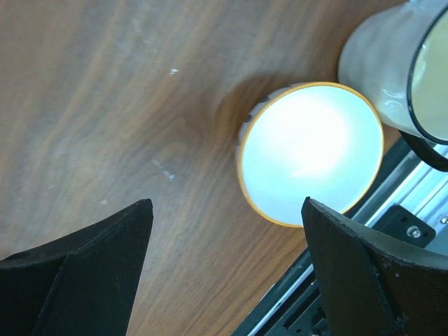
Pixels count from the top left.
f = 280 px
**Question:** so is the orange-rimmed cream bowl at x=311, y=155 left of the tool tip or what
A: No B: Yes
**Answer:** A: No

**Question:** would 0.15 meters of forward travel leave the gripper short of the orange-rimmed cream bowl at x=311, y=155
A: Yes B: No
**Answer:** B: No

